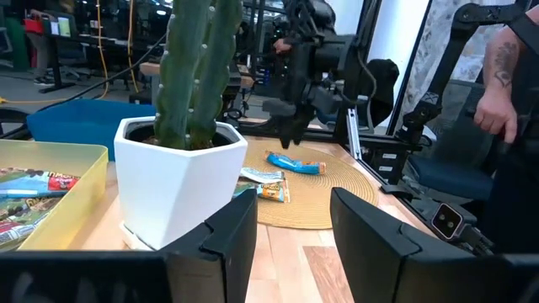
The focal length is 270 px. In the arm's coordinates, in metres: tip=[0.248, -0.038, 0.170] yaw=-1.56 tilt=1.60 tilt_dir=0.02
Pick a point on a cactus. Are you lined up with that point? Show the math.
Cactus: pixel (205, 20)
Going straight down, the gripper lands: below the image
Gap right in the image ≈ -0.082 m
Gap up in the image ≈ 0.170 m
Image right, in the arm's axes = (cos(yaw), sin(yaw)) = (cos(-1.56), sin(-1.56)) = (0.011, -1.000)
Image up, in the arm's axes = (-sin(yaw), cos(yaw)) = (1.000, 0.011)
Move = gap right × image right + gap up × image up = -0.082 × (0.011, -1.000) + 0.170 × (1.000, 0.011) = (0.169, 0.084) m
New position = tip + move = (0.248, -0.038) + (0.169, 0.084) = (0.417, 0.046) m
Distance to move = √(0.169² + 0.084²) = 0.189 m
Lined up (within 0.02 m)? 0.189 ≥ 0.02, so no
